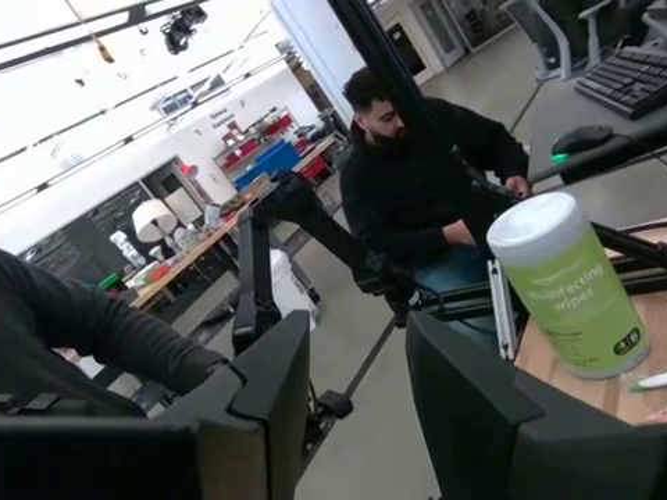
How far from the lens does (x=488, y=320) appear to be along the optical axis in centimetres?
82.5

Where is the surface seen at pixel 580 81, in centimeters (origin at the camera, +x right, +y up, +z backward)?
(67.8, 46.5, -126.6)

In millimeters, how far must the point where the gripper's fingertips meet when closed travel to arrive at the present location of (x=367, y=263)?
760

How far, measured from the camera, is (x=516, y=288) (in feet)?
1.809

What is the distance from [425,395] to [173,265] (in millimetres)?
3166

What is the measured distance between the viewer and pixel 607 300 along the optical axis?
517 mm

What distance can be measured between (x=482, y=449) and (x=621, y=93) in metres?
1.183

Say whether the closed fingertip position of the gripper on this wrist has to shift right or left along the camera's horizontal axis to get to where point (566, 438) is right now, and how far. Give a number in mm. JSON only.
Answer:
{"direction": "right", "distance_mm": 20}

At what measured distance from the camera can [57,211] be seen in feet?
13.992

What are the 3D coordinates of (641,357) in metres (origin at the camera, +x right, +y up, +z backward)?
(0.361, -0.127, -0.541)

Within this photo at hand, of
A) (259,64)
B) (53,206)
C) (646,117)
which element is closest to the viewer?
(646,117)

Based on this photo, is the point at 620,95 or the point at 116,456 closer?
the point at 116,456

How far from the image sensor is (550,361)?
62.5cm

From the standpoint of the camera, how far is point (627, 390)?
522 millimetres

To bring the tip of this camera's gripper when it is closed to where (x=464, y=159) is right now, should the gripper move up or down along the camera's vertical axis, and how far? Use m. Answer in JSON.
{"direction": "up", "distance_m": 0.150}

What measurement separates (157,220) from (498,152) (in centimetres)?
229.3

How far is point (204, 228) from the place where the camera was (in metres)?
3.329

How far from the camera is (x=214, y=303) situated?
3.614m

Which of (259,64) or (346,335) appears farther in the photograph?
(259,64)

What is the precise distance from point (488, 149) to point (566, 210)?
1.075 meters

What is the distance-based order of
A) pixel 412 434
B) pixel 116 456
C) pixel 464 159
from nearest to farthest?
pixel 116 456
pixel 464 159
pixel 412 434

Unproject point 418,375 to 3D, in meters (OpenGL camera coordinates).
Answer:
(0.018, -0.026, -0.094)

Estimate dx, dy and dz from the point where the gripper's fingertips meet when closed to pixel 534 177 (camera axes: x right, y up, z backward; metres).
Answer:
(0.435, 0.180, -0.902)

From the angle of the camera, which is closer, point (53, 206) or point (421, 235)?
point (421, 235)

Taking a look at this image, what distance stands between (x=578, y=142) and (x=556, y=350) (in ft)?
1.852

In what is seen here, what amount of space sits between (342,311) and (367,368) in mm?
846

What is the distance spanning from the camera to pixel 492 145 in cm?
149.4
